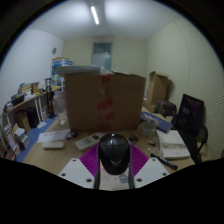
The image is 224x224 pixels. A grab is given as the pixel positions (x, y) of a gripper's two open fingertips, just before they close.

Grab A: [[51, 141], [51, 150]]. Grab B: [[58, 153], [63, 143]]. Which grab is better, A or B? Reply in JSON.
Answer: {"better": "A", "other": "finger_hits_object"}

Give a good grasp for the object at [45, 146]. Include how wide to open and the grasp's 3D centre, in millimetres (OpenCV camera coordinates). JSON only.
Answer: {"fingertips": [[49, 151], [57, 140]], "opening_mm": 90, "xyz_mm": [-283, 166, 328]}

